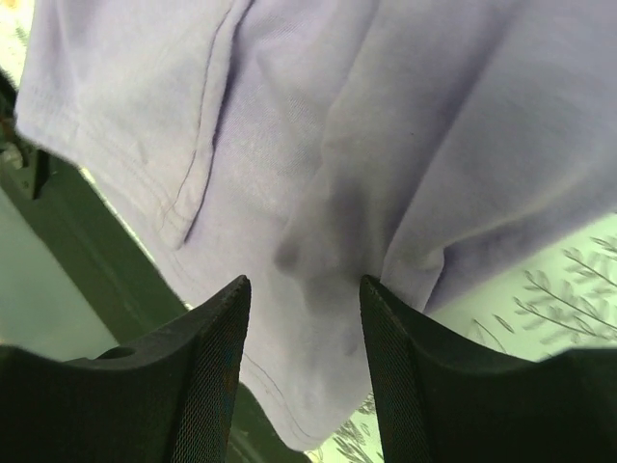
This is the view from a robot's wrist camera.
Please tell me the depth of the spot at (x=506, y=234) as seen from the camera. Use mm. 111 mm.
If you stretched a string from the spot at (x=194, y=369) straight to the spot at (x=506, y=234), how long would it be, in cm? 9.3 cm.
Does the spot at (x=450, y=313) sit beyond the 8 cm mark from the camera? Yes.
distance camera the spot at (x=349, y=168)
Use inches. 5.1 in.
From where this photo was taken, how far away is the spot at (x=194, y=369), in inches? 3.1 in.
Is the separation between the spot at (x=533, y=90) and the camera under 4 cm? No.
